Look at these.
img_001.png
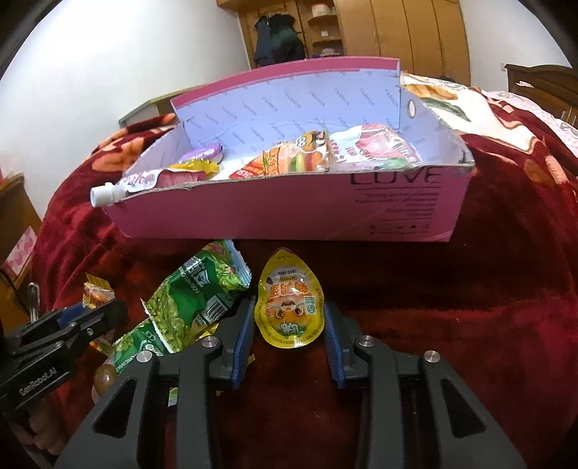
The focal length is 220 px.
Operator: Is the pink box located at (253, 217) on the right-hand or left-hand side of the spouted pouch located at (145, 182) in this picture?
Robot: right
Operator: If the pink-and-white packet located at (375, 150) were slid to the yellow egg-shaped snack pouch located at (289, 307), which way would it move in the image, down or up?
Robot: down
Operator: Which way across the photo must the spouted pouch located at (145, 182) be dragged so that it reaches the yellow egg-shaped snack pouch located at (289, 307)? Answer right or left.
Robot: right
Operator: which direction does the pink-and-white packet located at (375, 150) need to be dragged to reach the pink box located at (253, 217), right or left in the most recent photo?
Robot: left
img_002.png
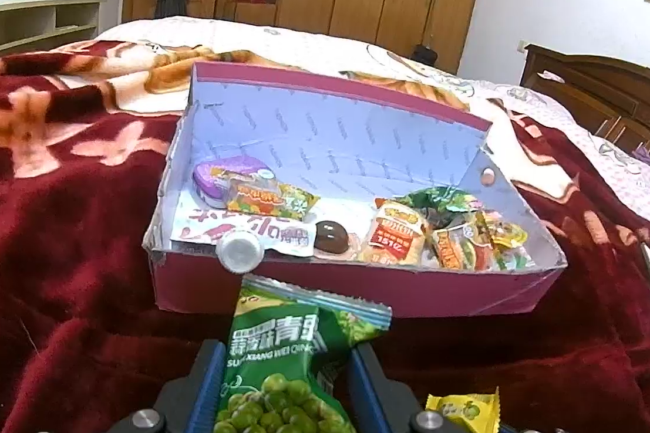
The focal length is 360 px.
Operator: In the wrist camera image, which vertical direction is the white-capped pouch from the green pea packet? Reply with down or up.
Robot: up
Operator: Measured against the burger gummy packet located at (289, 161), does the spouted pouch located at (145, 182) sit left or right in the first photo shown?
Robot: left
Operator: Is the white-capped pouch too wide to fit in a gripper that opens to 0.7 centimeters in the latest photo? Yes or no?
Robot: yes
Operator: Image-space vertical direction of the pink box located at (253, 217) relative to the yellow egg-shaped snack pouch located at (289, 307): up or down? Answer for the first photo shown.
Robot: up
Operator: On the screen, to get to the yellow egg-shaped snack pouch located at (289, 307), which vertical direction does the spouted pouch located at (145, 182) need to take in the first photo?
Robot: down
